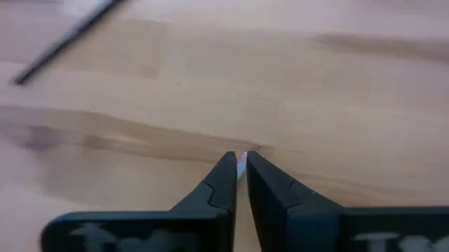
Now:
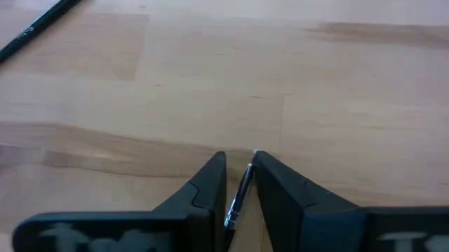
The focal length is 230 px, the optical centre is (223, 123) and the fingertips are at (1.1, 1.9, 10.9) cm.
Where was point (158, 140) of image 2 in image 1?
[177, 129]
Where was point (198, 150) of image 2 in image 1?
[209, 139]
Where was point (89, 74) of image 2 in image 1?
[119, 72]
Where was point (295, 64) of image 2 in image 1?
[295, 70]
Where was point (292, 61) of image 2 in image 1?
[293, 68]
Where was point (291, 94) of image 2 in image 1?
[292, 96]
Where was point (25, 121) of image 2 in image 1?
[66, 109]
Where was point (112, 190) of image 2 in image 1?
[140, 170]
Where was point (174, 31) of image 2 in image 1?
[191, 37]
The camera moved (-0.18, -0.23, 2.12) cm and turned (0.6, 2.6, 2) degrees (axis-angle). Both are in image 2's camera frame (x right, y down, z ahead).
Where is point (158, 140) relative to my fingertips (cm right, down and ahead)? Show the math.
Same point in image 1: (177, 129)
Lens distortion: small
Corrected for the turn = (177, 129) rotated by (-0.6, -2.6, -2) degrees = (166, 133)
Parallax in x = 166 - 158 = 8 px, too small to triangulate
Estimated depth ~ 11.3 cm
Right of the camera = (x - centre x) * depth / focal length = (158 - 223) * 11.3 / 230 = -3.2 cm
Down from the camera = (y - centre y) * depth / focal length = (140 - 123) * 11.3 / 230 = 0.8 cm
From the fingertips = (right, down, depth) - fingertips = (-3.2, 0.8, 11.3) - (1.1, 1.9, 10.9) = (-4.3, -1.1, 0.4) cm
Between the fingers? maybe
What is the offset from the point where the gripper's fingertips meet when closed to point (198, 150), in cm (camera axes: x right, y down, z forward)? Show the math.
Same point in image 1: (209, 139)
Lens distortion: small
Corrected for the turn = (209, 139) rotated by (-0.6, -2.6, -2) degrees = (199, 142)
Parallax in y = 142 - 150 = -8 px, too small to triangulate
Estimated depth ~ 10.9 cm
Right of the camera = (x - centre x) * depth / focal length = (198 - 223) * 10.9 / 230 = -1.2 cm
Down from the camera = (y - centre y) * depth / focal length = (150 - 123) * 10.9 / 230 = 1.3 cm
From the fingertips = (right, down, depth) - fingertips = (-1.2, 1.3, 10.9) - (1.1, 1.9, 10.9) = (-2.3, -0.6, 0.0) cm
Between the fingers? maybe
